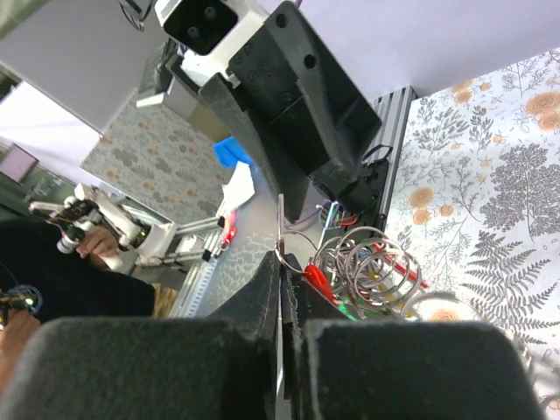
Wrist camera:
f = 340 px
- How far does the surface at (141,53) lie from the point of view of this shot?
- ~2.334 m
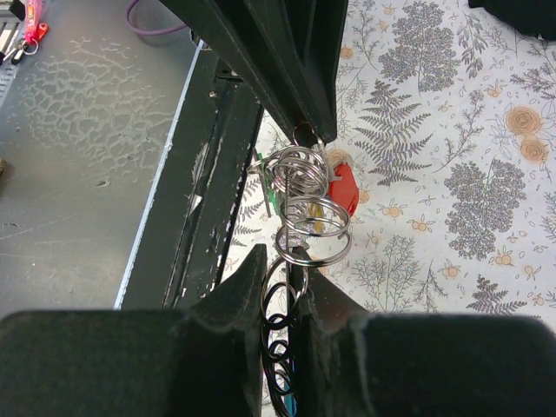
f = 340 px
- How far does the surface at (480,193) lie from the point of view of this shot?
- ~0.406 m
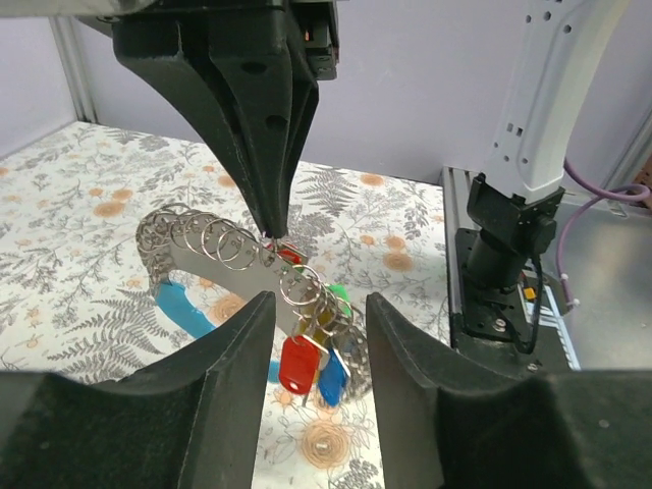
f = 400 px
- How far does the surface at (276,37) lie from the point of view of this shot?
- ~0.108 m
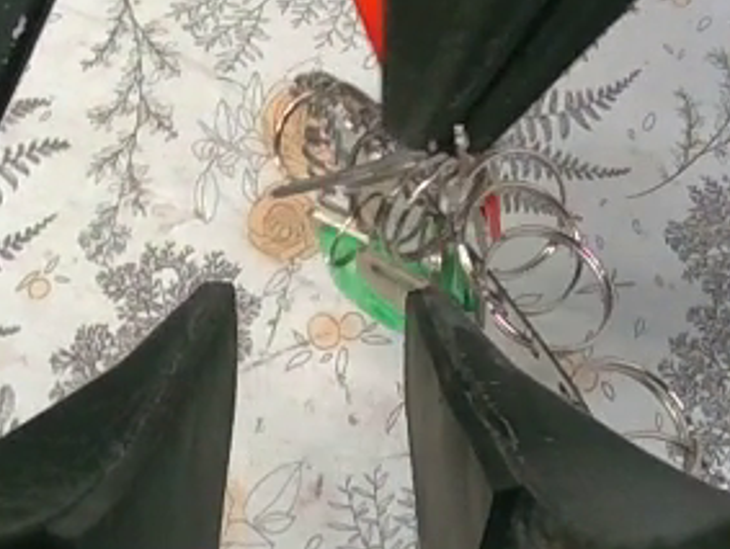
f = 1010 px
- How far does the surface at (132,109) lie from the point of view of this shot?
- ~0.379 m
